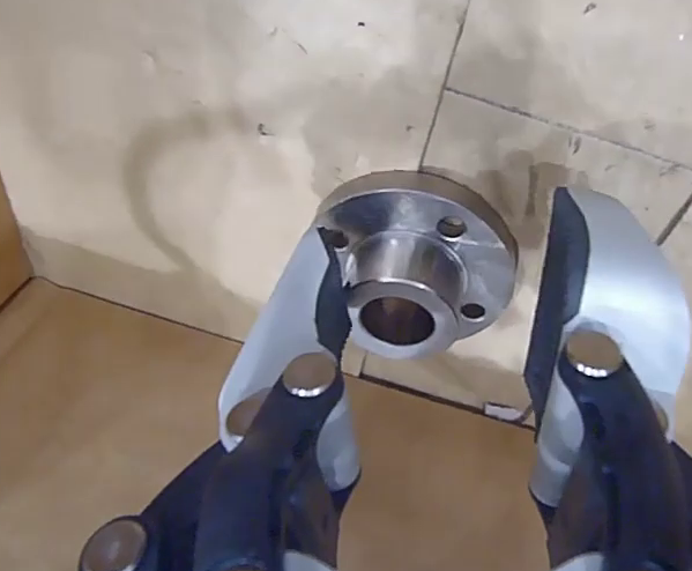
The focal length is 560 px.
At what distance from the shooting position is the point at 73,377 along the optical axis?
0.639 feet

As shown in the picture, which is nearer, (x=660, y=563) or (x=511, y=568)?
(x=660, y=563)

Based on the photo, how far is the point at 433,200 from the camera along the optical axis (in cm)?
12.9

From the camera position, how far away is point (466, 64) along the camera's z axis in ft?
0.364

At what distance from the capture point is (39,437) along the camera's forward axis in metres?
0.182

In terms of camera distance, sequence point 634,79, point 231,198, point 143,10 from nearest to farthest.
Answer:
1. point 634,79
2. point 143,10
3. point 231,198

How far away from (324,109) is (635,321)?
8.3 cm

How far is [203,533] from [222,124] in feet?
0.317

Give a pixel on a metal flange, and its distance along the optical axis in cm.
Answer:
[425,239], 13.7 cm

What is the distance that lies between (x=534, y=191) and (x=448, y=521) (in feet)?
0.358

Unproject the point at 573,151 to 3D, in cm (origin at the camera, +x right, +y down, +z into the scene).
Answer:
(5.0, -2.8, 11.7)

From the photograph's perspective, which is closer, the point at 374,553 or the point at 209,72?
the point at 209,72

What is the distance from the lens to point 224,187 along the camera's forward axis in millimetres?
160

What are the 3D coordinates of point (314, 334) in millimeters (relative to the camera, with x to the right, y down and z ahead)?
(-5, 9, 104)

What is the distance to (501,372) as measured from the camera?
0.605 feet

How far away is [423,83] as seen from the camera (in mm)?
118

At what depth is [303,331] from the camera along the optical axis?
10.5 cm
